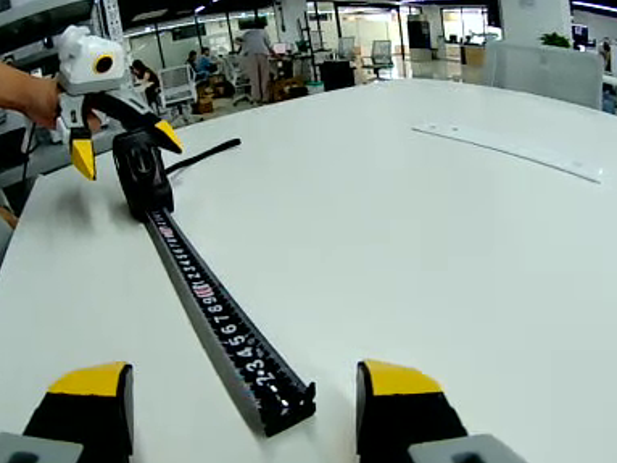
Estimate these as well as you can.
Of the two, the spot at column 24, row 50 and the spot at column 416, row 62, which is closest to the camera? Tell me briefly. Going with the spot at column 24, row 50.
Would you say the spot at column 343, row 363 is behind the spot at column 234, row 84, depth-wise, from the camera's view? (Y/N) N
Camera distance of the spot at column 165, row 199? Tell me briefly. 1.0 ft or so.
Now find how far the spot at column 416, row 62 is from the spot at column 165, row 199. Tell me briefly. ~20.0 ft
